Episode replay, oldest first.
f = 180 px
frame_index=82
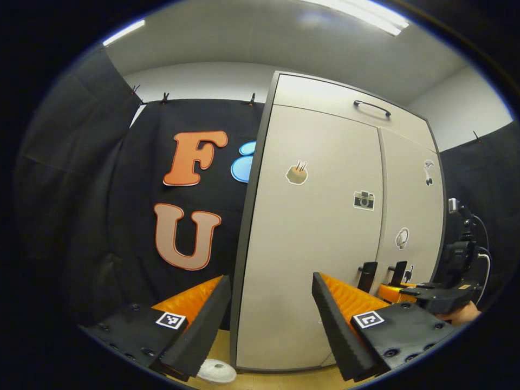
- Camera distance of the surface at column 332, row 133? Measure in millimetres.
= 317
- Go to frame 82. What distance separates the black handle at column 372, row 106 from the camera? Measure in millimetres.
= 340
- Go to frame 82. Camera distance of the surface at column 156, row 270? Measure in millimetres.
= 625
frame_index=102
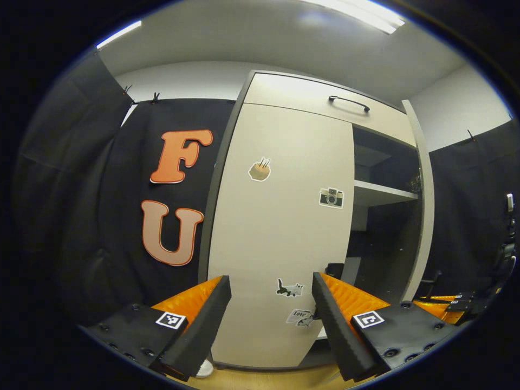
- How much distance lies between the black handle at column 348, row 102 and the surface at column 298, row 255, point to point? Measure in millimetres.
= 436
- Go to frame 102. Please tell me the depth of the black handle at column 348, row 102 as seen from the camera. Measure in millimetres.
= 352
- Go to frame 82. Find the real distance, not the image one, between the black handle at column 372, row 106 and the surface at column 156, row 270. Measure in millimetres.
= 1077
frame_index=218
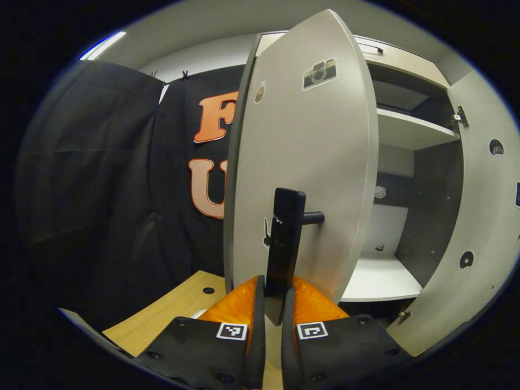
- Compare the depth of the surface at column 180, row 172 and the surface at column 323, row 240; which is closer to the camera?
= surface at column 323, row 240
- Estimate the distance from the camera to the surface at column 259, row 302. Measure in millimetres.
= 89
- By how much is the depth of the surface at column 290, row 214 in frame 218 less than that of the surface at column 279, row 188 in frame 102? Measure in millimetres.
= 202
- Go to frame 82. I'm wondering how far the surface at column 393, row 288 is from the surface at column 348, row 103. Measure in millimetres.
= 484
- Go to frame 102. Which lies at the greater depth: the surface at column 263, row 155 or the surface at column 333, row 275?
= surface at column 263, row 155
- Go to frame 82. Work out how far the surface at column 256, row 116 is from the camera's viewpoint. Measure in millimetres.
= 824
